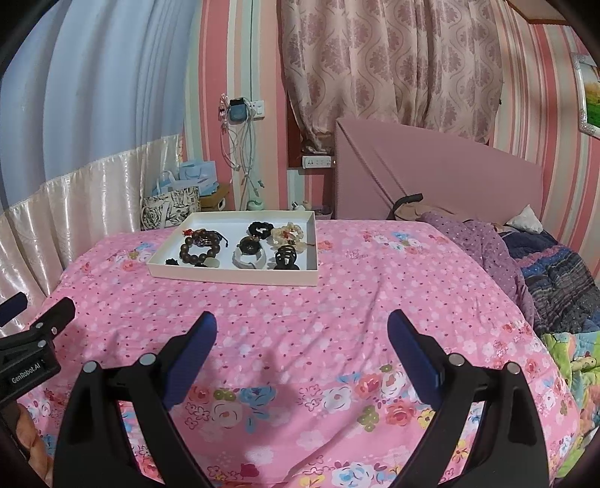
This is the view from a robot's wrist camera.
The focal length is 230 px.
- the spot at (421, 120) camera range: 103 centimetres
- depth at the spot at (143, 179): 70 centimetres
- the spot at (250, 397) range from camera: 21 centimetres
